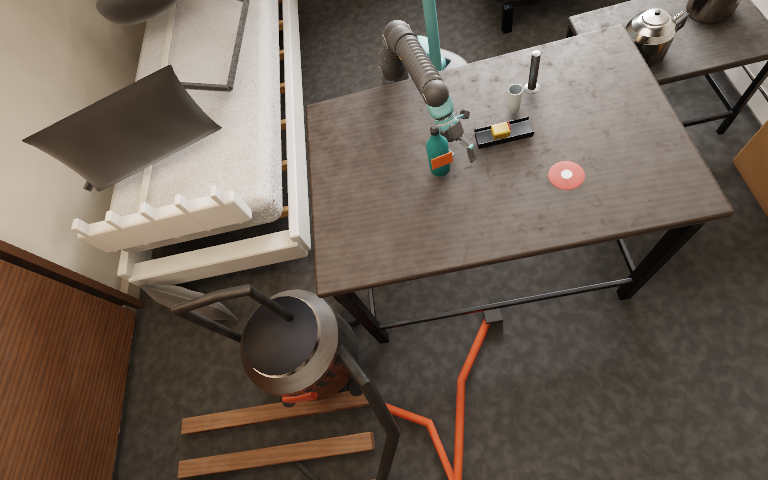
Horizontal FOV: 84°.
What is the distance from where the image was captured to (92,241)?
1.788m

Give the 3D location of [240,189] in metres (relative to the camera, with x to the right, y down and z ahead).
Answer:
(-0.641, -0.226, 1.900)

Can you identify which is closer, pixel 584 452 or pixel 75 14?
pixel 584 452

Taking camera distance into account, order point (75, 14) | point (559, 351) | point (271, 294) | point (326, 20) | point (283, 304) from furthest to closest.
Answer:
point (326, 20) → point (75, 14) → point (271, 294) → point (559, 351) → point (283, 304)

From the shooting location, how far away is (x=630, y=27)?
5.584ft

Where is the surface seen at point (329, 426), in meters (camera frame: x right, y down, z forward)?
(-0.245, 0.840, 1.915)

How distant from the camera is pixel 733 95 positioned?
2210 millimetres

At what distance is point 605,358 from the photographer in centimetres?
180.4

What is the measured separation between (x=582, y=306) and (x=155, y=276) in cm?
203.8

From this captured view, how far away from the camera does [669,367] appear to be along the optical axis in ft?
5.714

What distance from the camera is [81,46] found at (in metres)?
2.495

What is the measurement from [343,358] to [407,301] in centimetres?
58.8

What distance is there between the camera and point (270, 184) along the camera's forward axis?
1.924 m

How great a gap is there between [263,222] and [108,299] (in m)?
0.994

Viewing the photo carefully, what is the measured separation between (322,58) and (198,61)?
0.909 metres

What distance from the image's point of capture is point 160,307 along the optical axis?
93.41 inches

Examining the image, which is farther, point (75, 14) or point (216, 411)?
point (75, 14)

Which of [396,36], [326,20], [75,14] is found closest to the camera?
[396,36]

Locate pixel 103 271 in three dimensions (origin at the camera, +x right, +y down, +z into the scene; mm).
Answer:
(-1522, 171, 2308)

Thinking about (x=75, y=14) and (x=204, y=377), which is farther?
(x=75, y=14)

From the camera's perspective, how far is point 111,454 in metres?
1.989

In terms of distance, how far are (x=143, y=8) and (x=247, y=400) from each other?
2125mm

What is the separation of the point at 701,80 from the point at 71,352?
340.7 centimetres
